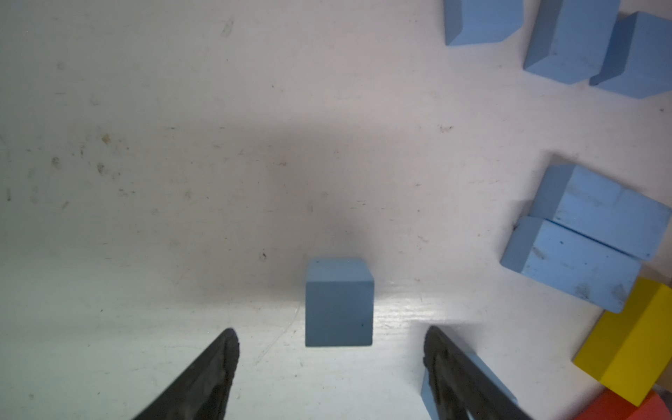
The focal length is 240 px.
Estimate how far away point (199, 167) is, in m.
0.122
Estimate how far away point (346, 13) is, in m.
0.118
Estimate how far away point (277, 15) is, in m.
0.118
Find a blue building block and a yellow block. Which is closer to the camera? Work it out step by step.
Blue building block: at (339, 279), depth ≈ 10.5 cm
Yellow block: at (610, 356), depth ≈ 12.8 cm
Depths: 10.5 < 12.8
Closer: blue building block
